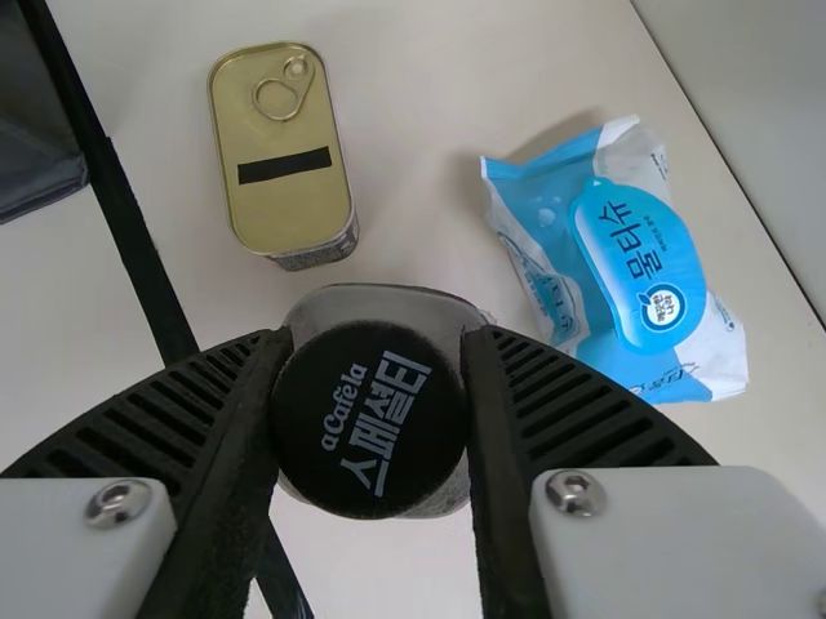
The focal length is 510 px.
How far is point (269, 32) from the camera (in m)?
0.29
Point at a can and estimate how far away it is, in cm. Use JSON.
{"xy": [291, 212], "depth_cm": 22.8}
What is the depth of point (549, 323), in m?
0.26
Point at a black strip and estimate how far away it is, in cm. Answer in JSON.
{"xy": [314, 160], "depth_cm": 23.1}
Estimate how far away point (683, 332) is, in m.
0.21
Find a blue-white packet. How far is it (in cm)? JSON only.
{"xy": [603, 254], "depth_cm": 20.8}
